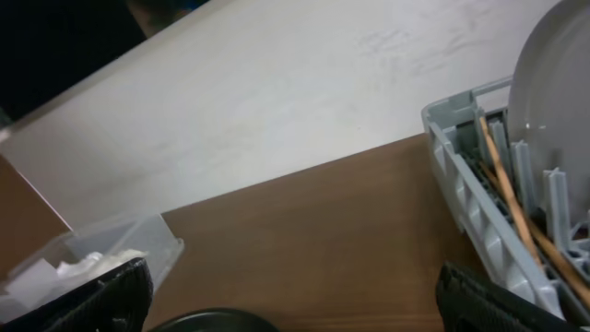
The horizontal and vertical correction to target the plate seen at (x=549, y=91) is 249 millimetres to the right and 17 millimetres up.
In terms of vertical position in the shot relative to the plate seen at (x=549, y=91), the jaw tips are further down.
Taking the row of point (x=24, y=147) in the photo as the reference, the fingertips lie below it.
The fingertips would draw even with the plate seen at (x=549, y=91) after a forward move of 221 millimetres.
